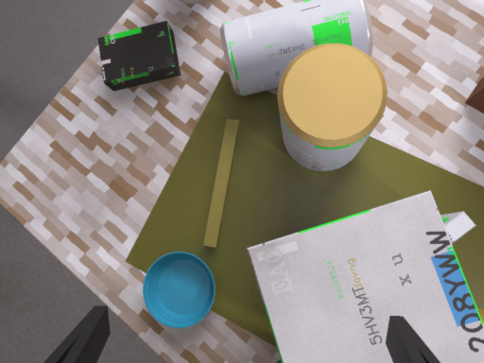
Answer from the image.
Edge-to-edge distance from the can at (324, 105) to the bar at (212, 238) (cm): 4.2
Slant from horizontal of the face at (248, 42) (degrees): 6
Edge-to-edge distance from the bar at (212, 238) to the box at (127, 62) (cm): 6.9
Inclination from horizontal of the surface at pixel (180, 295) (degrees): 0
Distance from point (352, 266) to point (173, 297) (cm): 24.5
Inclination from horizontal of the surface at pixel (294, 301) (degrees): 0
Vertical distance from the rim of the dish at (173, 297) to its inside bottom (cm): 1.7
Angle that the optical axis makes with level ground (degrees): 79
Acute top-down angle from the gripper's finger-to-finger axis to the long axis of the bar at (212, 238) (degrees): 82
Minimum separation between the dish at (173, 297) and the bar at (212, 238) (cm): 1.3
